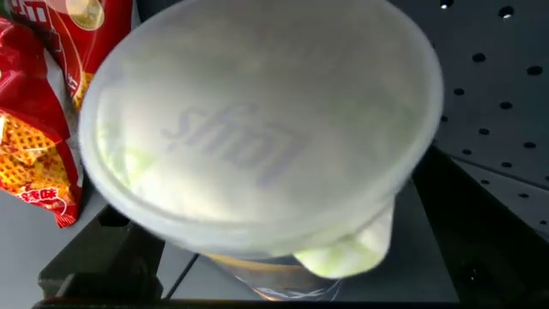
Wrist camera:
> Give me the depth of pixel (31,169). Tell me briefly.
24.3 cm, roughly.
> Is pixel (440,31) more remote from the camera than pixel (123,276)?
yes
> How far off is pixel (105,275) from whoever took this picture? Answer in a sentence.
It's 6.5 cm away.
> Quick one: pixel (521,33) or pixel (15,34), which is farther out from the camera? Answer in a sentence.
Pixel (15,34) is further away.
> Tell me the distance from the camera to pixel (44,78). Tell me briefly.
Close to 21.7 cm.
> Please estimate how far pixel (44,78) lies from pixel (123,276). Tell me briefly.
approx 22.0 cm
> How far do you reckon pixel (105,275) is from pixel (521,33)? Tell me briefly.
Approximately 18.8 cm.
